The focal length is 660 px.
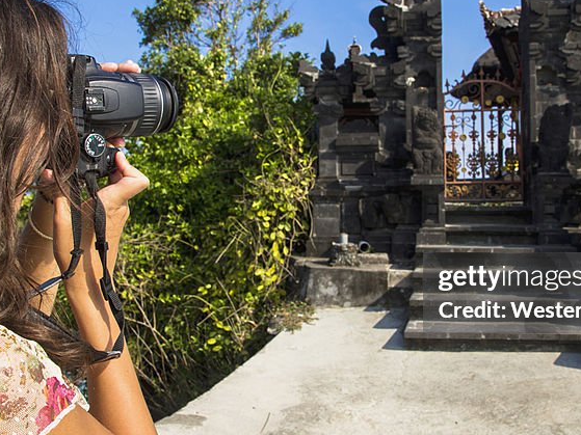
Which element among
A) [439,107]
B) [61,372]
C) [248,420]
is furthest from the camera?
[439,107]

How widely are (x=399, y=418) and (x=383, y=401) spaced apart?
0.81 feet

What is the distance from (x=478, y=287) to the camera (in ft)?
18.8

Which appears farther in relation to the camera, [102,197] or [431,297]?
[431,297]

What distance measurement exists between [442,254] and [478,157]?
2.57m

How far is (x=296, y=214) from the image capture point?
22.8 feet

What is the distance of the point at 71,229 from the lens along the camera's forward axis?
1135 mm

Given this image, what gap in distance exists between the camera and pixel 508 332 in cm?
485

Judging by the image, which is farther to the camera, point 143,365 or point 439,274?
point 143,365

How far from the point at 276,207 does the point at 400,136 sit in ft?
5.15

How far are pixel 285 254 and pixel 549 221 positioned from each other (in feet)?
9.13

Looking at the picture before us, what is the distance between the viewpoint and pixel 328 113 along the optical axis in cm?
703

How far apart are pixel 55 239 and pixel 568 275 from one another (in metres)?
5.20

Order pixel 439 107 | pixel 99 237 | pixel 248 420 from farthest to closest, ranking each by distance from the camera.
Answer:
pixel 439 107, pixel 248 420, pixel 99 237

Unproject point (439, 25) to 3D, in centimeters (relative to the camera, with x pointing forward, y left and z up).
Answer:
(689, -160, 207)

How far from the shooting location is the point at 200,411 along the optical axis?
3.81 meters

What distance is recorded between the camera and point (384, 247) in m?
6.90

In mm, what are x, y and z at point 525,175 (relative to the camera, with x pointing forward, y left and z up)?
(7565, -2755, 488)

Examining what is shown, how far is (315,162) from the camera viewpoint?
7173mm

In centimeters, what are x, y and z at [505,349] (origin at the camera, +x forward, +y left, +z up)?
(484, -159, -97)

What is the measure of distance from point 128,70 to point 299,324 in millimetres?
4401

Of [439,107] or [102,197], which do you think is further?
[439,107]

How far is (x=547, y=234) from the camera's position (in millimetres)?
6696
